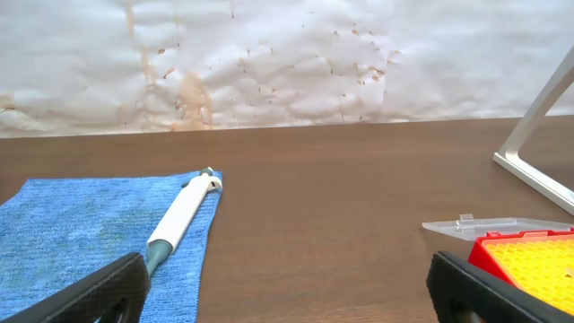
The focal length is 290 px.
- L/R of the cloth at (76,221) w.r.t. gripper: Left.
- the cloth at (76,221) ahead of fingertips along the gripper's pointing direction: 0.204m.
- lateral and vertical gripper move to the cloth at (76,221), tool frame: Left 0.272m and down 0.154m.
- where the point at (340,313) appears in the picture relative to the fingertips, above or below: Below.
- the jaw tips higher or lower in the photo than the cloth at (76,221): Lower.
